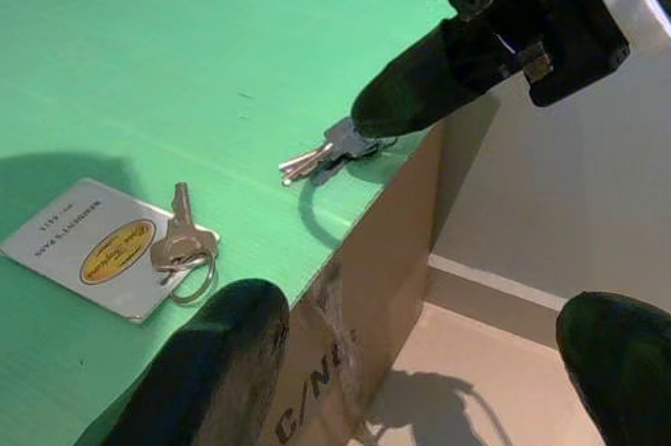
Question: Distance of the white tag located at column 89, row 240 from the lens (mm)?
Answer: 226

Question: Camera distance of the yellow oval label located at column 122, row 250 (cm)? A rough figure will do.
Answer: 22

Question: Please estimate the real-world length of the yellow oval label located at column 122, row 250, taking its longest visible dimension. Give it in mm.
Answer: 36

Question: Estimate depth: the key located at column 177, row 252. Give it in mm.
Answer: 223

